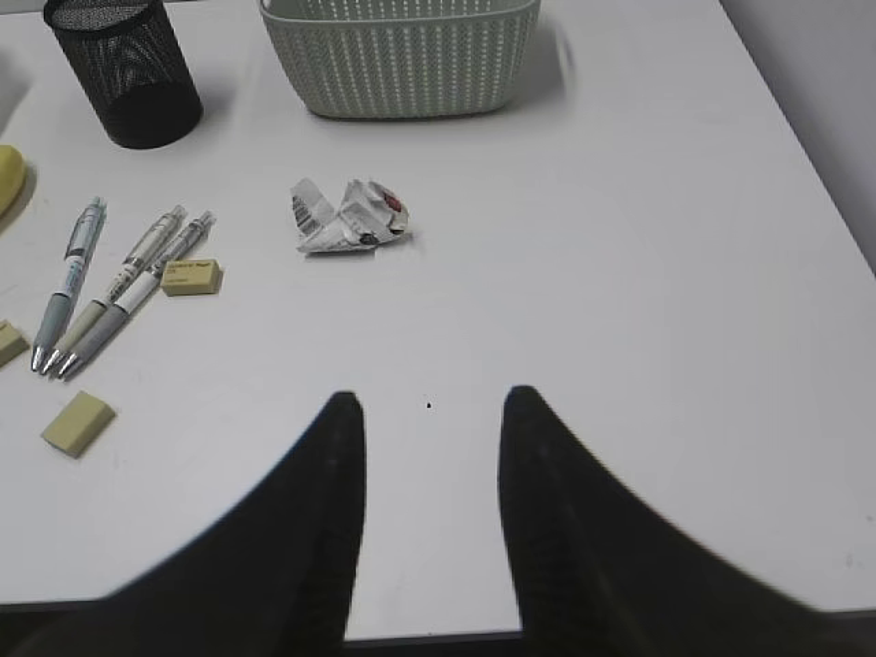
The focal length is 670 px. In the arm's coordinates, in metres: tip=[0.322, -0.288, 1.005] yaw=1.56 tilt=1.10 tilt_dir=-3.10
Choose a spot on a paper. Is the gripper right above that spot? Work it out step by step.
Paper: at (351, 216)
Spot straight below the gripper: below the picture
Error right in the picture ≈ -0.071 m
Error up in the picture ≈ 0.272 m
Picture right, in the arm's axes = (cos(yaw), sin(yaw)) = (cos(1.56), sin(1.56)) = (0.011, 1.000)
Picture up, in the arm's axes = (-sin(yaw), cos(yaw)) = (-1.000, 0.011)
Move = error right × picture right + error up × picture up = -0.071 × (0.011, 1.000) + 0.272 × (-1.000, 0.011) = (-0.273, -0.068) m
Goal = tip + move = (0.322, -0.288) + (-0.273, -0.068) = (0.049, -0.356) m
Length of the move = √((-0.273)² + (-0.068)²) = 0.281 m
Lined up (within 0.02 m)? 0.281 ≥ 0.02, so no
